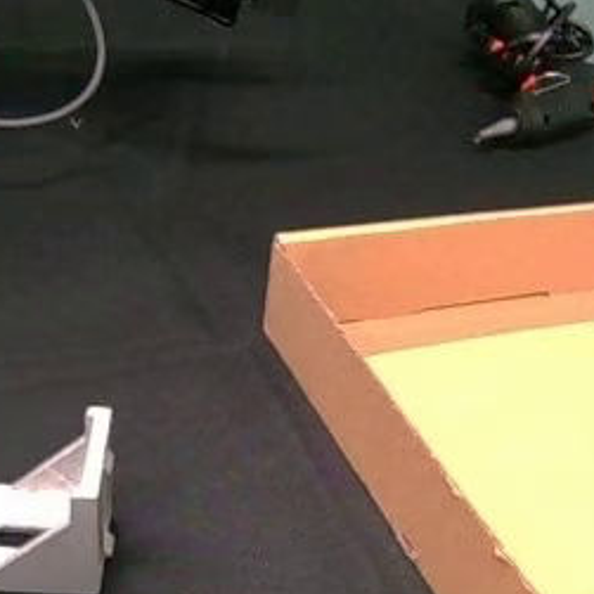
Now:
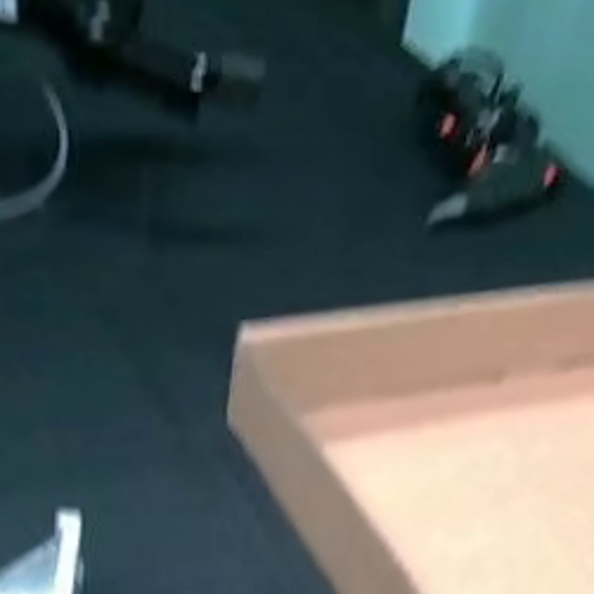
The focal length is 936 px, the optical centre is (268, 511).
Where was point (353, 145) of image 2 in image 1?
[399, 65]
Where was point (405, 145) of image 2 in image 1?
[453, 65]
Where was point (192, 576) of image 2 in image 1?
[224, 479]
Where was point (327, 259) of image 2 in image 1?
[369, 176]
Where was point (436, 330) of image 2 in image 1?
[480, 239]
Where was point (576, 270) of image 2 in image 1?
out of view
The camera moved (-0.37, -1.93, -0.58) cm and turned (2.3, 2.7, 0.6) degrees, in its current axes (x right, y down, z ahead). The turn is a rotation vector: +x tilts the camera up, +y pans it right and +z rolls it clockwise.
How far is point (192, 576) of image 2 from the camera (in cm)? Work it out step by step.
Match in image 1: (224, 479)
Lens distortion: small
With the camera's turn undone = (224, 479) rotated by (-2.3, -2.7, -0.6) degrees = (180, 517)
Disparity in y = 517 - 576 = -59 px
Pixels from centre = 517 - 511 = 6 px
Depth = (focal length × move down - pixels from centre × move ahead) / disparity = (936 × (-1.93) - 6 × (-0.58)) / (-59) = (-1806.48 - (-3.48)) / (-59) = -1803 / (-59) = 30.6 cm
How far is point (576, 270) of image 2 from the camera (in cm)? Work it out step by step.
Match in image 1: out of view, so can't triangulate
Estimated depth ≈ 50.1 cm
